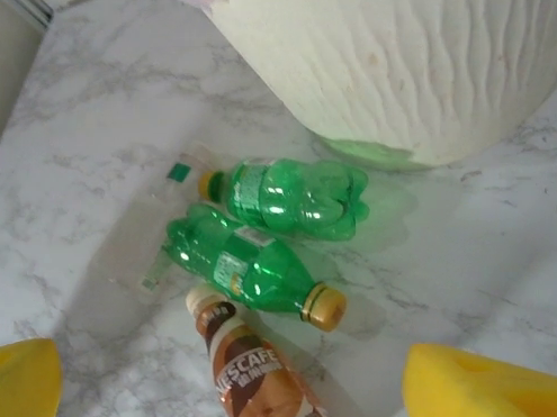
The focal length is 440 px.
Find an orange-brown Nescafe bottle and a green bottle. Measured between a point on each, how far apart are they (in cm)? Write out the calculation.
Orange-brown Nescafe bottle: at (276, 413), depth: about 27.6 cm
Green bottle: at (243, 261), depth: about 33.2 cm
Gap across the image: about 8.9 cm
Depth gap = 33.2 - 27.6 = 5.6 cm
Total distance = sqrt(gap across the image^2 + depth gap^2) = sqrt(8.9^2 + 5.6^2) = 10.5 cm
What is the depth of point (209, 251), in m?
0.354
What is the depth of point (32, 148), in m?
0.671
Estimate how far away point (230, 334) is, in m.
0.331
